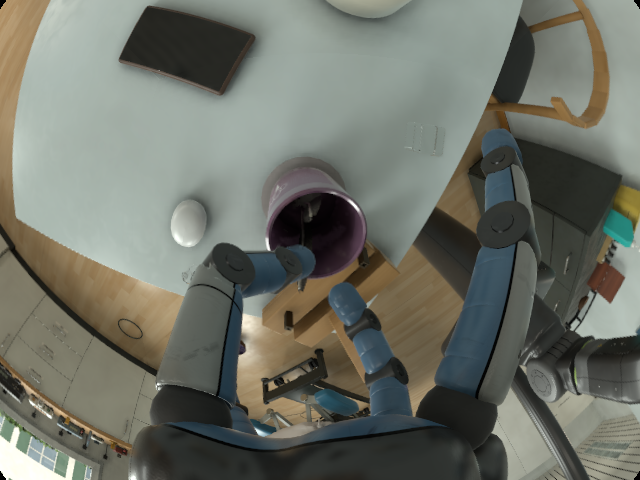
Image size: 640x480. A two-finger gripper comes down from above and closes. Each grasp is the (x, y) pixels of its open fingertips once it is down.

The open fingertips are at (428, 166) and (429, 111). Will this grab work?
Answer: Yes

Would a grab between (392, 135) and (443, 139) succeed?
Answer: Yes

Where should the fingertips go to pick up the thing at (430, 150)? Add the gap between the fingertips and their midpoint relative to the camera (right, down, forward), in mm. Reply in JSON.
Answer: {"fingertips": [[413, 110], [418, 164]], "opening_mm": 71, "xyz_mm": [119, -126, 259]}

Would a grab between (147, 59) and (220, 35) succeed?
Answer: No

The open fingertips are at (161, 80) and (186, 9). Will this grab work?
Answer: Yes

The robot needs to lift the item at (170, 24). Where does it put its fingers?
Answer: [[164, 81], [202, 13]]

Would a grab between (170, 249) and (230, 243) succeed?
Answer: No

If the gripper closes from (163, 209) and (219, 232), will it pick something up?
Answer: Yes

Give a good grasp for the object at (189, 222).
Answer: [[168, 213], [214, 227]]

